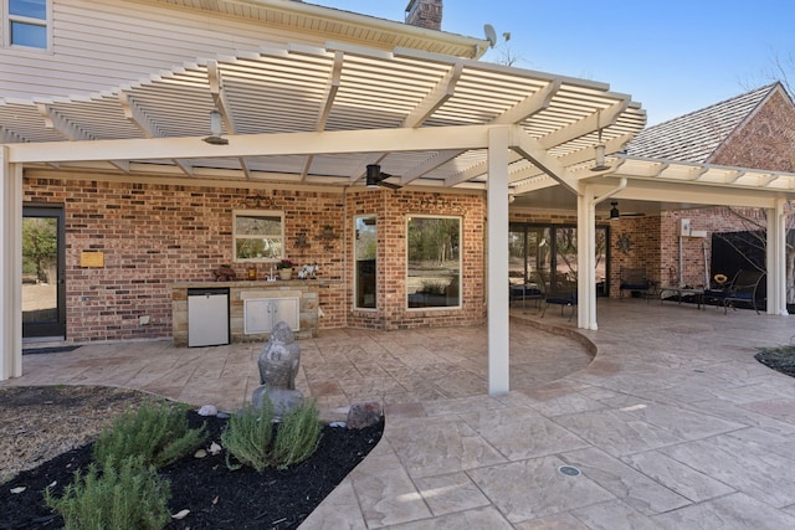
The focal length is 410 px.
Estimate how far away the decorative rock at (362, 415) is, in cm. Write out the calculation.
Edges: (346, 415), (383, 415)
Real size ≈ 27.5 cm
Size in pixels = 383 - 346 = 37 px
Depth = focal length × real size / size in pixels = 410 × 27.5 / 37 = 304.7 cm
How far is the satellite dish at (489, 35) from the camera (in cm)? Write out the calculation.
Edges: (486, 23), (492, 48)
Real size ≈ 28.5 cm
Size in pixels = √((492 - 486)² + (48 - 23)²) = 26 px
Depth = focal length × real size / size in pixels = 410 × 28.5 / 26 = 449.4 cm
